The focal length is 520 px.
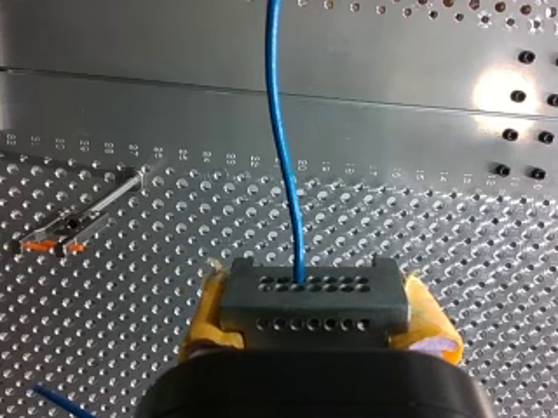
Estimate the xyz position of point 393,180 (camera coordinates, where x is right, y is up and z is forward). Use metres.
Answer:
(0.097, 0.024, 0.440)

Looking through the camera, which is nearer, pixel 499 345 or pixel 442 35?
pixel 442 35

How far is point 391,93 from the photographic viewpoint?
420mm

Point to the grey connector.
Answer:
(314, 305)

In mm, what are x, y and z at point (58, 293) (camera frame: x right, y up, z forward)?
(-199, -77, 485)

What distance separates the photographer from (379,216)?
450mm

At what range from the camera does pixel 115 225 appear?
46.2cm

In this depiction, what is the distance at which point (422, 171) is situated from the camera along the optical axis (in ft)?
1.433

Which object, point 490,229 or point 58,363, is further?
point 58,363

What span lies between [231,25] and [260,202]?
5.66 inches

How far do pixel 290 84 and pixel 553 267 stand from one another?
0.282 meters

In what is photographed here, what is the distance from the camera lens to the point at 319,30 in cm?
40.9

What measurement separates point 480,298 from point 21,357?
0.429m

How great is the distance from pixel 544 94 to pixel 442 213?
12.4cm

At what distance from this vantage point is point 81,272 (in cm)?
47.7

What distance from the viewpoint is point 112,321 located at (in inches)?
19.25

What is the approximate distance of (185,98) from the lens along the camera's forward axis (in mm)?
429

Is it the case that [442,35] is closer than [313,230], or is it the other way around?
[442,35]
